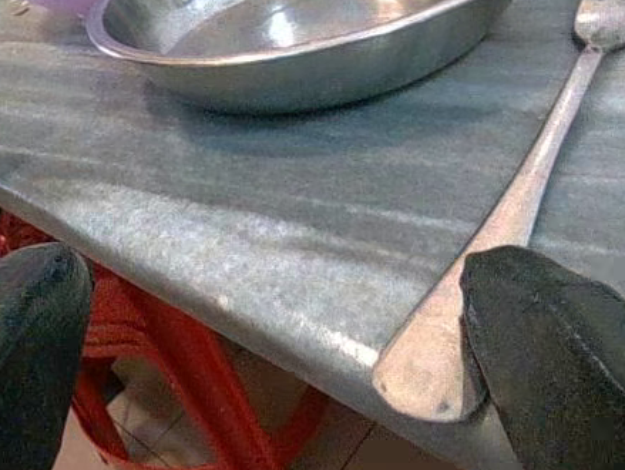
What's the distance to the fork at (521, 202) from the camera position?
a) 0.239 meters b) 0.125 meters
b) 0.125 meters
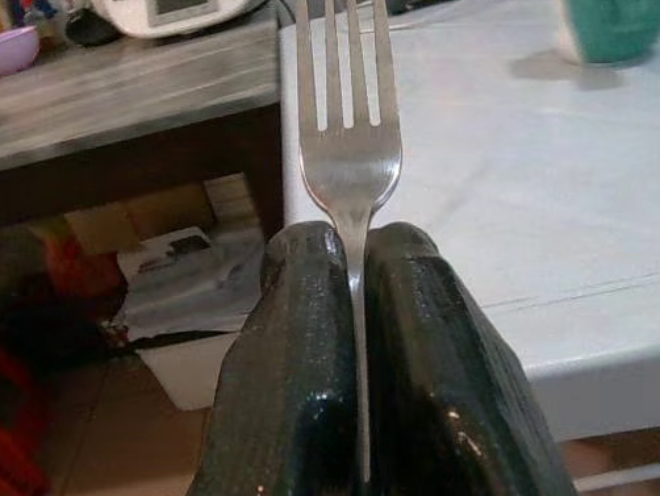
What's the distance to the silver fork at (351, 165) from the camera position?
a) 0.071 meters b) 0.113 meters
b) 0.113 meters
